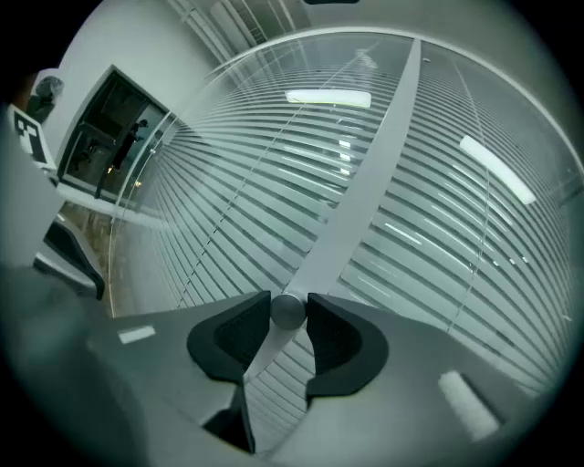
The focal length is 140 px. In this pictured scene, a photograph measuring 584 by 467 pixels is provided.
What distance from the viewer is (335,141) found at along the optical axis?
0.174 meters

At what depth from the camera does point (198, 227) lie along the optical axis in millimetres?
232

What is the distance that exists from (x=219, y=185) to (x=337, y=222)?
0.756 feet

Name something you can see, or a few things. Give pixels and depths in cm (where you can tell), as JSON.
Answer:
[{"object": "glass", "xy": [328, 98]}, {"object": "small round grey knob", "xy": [289, 313], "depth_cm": 10.4}, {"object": "dark doorway", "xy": [110, 138]}]

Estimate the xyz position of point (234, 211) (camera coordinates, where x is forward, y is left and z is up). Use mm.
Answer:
(208, 91, 30)

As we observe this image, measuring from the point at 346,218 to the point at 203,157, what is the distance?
1.249 feet

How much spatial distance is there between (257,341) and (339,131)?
264mm

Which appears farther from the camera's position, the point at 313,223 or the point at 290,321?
the point at 313,223

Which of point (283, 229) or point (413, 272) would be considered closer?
point (413, 272)

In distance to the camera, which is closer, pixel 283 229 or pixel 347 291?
pixel 347 291

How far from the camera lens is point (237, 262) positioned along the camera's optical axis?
0.184m

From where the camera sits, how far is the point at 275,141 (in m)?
0.216

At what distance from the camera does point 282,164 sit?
198 millimetres

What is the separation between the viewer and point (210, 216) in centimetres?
22.7

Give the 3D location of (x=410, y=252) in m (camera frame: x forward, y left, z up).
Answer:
(0.102, -0.107, -0.020)

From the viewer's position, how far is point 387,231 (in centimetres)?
11.1

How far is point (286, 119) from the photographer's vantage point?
8.76 inches

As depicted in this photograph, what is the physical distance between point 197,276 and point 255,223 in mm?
146
